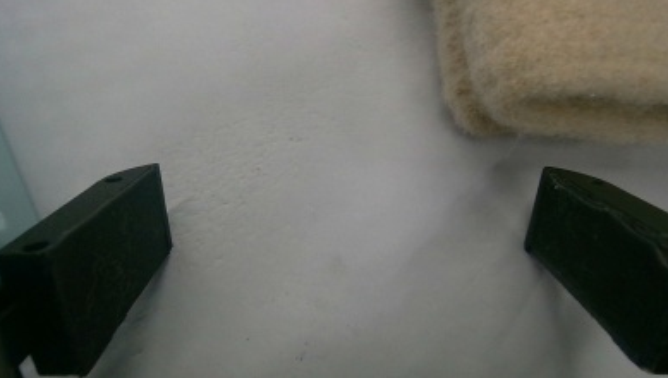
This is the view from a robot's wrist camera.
Point (230, 110) appears at a camera distance of 11.3 cm.
Point (124, 222) is at a depth of 7.0 cm.
Measured from the camera, point (167, 344) is 8.7 cm away.
The distance between the camera and point (418, 115) comes out to 11.5 cm.
From the viewpoint of this photo, point (79, 100) is 11.2 cm away.
Measured in 3D, the distance from point (230, 110) to point (418, 115) is 5.7 cm.
